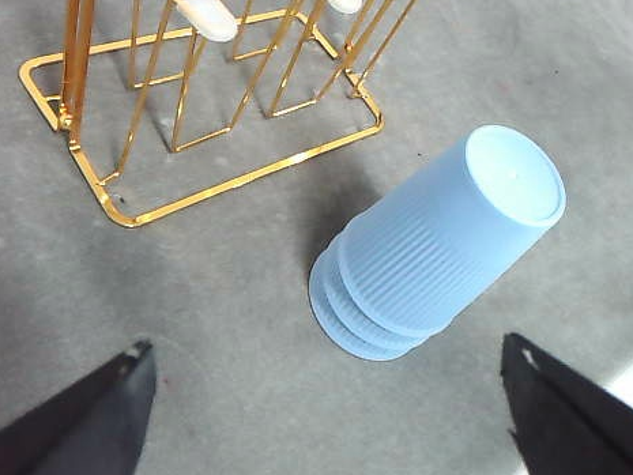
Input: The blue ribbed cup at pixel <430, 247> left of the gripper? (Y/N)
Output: N
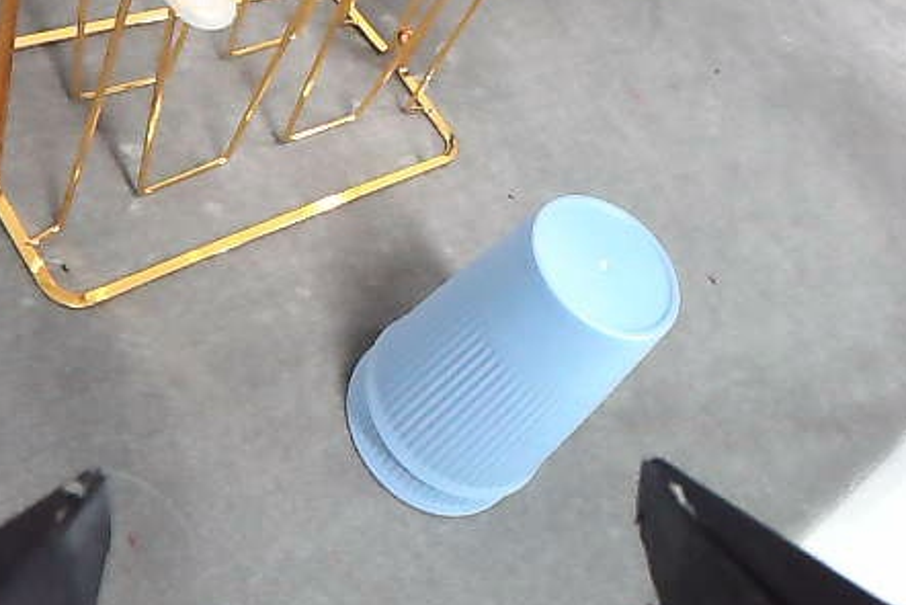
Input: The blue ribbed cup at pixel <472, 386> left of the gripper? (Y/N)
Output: N
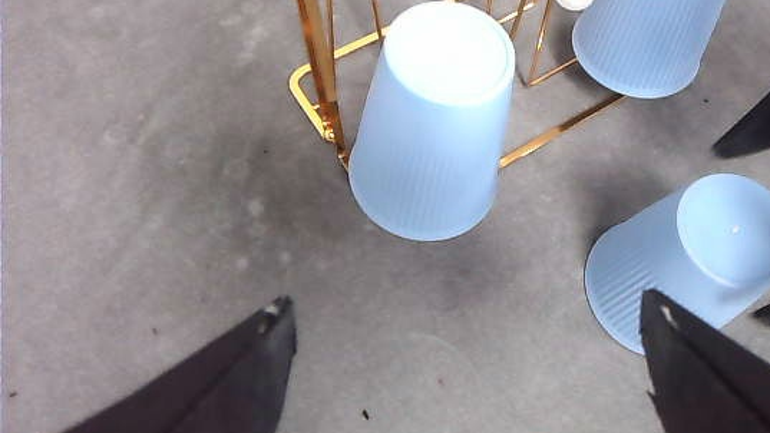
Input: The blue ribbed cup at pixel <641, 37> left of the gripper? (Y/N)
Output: N
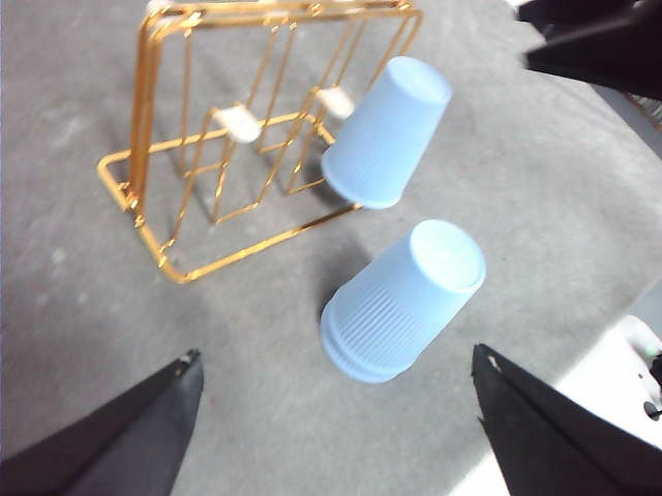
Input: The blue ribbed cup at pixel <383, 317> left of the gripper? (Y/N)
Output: N
